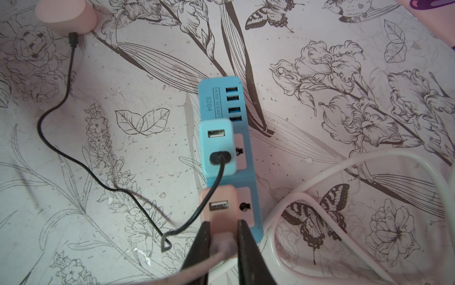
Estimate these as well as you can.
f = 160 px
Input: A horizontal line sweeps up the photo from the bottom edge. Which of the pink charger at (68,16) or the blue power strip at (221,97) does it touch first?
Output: the blue power strip
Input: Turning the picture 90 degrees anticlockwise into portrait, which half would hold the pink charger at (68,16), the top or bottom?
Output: bottom
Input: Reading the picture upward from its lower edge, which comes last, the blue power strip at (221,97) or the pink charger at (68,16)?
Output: the pink charger
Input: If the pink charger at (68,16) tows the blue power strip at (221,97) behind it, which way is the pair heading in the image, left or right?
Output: left
